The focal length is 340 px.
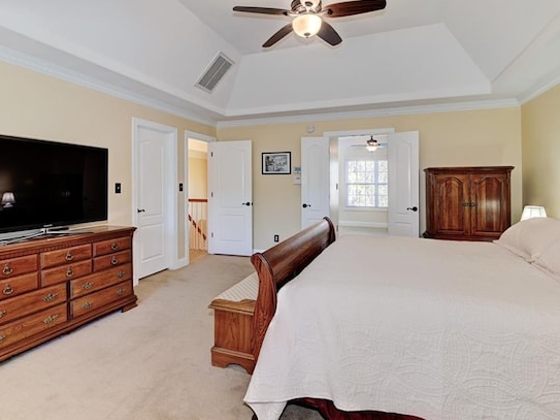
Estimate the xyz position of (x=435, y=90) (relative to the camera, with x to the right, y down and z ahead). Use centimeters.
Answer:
(212, -164, 471)

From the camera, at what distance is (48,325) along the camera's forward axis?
8.49ft

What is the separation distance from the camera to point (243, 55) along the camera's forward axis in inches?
186

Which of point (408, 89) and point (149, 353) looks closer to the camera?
point (149, 353)

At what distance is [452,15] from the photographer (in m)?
3.61

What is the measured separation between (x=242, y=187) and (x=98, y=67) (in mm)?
3124

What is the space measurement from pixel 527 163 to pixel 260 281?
15.3 feet

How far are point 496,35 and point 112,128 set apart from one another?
13.9ft

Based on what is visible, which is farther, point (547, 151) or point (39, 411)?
point (547, 151)

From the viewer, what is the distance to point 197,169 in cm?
909

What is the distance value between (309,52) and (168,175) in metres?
2.65

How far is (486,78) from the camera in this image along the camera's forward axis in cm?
442

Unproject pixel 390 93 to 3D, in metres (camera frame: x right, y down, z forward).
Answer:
(1.57, -1.67, 4.90)

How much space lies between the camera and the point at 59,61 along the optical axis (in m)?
3.10

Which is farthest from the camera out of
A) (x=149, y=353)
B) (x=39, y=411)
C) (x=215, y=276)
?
(x=215, y=276)

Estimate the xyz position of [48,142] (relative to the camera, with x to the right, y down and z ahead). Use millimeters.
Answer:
(-2069, -599, 2929)

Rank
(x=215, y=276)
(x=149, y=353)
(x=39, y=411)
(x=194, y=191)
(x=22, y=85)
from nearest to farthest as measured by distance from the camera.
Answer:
(x=39, y=411), (x=149, y=353), (x=22, y=85), (x=215, y=276), (x=194, y=191)

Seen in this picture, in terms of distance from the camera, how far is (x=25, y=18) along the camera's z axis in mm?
2593

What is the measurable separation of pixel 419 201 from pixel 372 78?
6.38 ft

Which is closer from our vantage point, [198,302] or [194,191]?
[198,302]

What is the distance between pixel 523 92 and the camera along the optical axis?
448 cm

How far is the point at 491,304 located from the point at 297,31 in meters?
2.29

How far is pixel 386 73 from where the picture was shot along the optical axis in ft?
15.2
